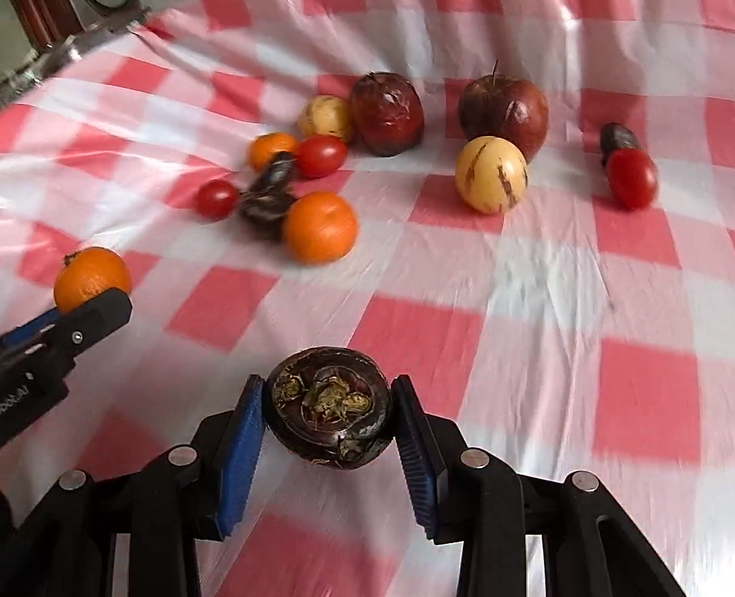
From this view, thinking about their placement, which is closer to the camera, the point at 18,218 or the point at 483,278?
the point at 483,278

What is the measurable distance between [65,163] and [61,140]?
2.5cm

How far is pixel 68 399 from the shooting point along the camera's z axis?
0.177 metres

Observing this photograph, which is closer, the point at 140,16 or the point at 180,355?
the point at 180,355

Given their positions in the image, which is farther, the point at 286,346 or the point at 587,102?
the point at 587,102

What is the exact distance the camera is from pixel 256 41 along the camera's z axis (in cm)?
27.4

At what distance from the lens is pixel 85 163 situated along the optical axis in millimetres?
239

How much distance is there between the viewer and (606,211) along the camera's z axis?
0.196m

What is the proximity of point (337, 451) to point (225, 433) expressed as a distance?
0.031 metres

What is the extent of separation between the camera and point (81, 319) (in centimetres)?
12.1

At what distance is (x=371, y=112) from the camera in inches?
9.59

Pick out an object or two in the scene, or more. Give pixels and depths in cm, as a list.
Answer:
- small dark fruit (617,136): 20.0 cm
- wrinkled dark red apple (386,113): 24.2 cm
- shrivelled dark fruit (262,206): 21.5 cm
- yellow striped pepino melon (325,118): 26.8 cm
- smaller mandarin (269,150): 26.8 cm
- loose mandarin (320,227): 18.8 cm

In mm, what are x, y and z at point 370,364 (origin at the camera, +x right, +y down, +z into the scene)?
(1, 20, 114)

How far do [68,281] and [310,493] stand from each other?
0.146 metres

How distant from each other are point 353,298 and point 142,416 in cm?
12.7

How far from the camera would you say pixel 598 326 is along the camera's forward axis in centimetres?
15.0

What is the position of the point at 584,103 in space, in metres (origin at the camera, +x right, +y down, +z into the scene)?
(0.170, -0.145, 0.224)

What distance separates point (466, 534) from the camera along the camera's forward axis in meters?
0.067
